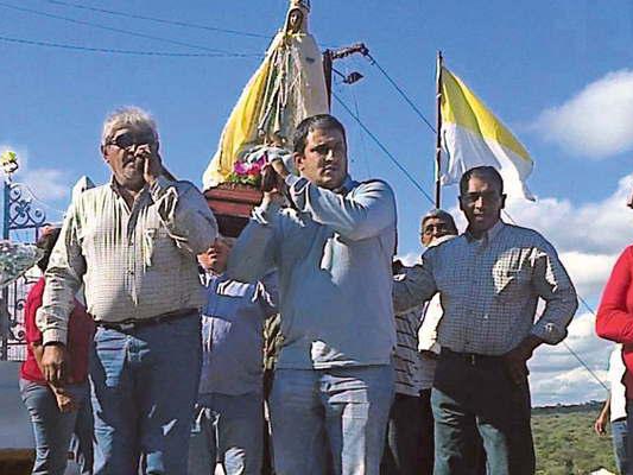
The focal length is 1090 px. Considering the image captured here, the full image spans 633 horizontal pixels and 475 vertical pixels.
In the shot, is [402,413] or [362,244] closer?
[362,244]

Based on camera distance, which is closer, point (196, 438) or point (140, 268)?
point (140, 268)

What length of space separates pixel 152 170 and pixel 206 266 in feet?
4.75

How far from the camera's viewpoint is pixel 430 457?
535 cm

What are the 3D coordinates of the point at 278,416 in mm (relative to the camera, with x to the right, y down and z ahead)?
(-130, 611, 3744)

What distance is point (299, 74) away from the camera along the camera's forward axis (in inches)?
403

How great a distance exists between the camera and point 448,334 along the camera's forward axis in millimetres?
4386

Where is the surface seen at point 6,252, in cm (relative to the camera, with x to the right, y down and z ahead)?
(-144, 7, 508)

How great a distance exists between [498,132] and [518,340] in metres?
8.13

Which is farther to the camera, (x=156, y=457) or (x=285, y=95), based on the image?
(x=285, y=95)

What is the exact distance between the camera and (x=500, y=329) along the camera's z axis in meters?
4.28

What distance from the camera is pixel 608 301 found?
4179 millimetres

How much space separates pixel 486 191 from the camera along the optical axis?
440 centimetres

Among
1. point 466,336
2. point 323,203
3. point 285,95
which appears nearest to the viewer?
point 323,203

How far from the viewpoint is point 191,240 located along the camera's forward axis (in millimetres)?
3682

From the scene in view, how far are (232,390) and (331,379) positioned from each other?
4.59 feet

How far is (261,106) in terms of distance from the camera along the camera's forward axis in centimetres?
1016

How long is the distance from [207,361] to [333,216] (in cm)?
159

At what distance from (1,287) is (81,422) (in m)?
1.09

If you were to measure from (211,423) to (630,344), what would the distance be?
1.92 m

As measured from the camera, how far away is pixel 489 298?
14.1ft

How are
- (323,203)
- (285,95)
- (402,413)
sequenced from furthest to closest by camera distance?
(285,95) → (402,413) → (323,203)

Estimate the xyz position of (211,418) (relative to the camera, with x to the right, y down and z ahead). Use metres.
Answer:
(-0.48, 0.82, 4.98)
